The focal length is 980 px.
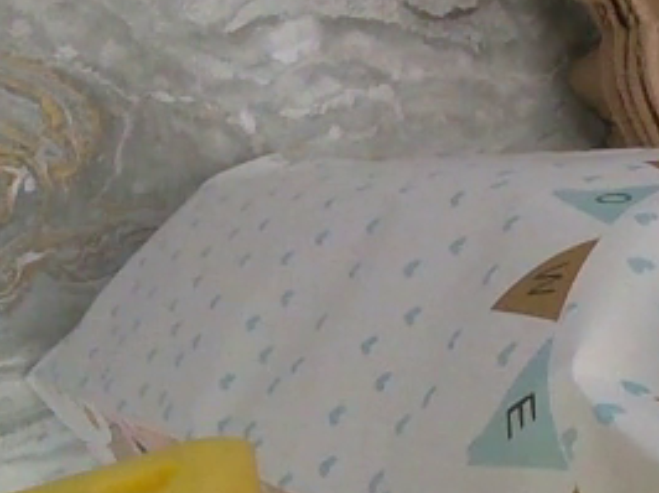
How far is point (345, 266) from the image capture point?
0.212 meters

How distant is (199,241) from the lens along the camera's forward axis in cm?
28.9

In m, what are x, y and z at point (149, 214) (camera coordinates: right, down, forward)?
(-0.057, -0.011, 0.332)

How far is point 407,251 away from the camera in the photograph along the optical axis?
0.197 meters

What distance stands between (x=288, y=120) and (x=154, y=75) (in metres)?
0.052

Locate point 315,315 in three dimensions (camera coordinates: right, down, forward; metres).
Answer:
(-0.002, 0.014, 0.206)

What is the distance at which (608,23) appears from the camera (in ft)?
1.286

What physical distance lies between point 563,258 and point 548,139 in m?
0.289

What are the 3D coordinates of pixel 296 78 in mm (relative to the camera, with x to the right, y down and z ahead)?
(-12, -62, 362)

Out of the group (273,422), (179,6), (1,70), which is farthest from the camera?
(179,6)

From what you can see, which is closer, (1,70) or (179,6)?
(1,70)

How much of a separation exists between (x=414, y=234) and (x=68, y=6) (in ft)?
0.562

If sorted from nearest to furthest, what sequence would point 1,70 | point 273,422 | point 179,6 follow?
1. point 273,422
2. point 1,70
3. point 179,6

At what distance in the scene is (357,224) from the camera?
22.3 cm

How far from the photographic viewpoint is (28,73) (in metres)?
0.312

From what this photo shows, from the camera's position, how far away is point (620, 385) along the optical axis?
0.121 meters

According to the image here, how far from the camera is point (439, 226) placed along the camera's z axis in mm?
195

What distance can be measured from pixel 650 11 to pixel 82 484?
0.358 meters

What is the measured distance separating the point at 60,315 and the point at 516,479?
0.709 feet

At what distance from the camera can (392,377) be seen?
6.67 inches

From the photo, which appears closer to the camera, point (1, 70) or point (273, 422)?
point (273, 422)

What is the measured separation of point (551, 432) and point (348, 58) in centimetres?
26.7
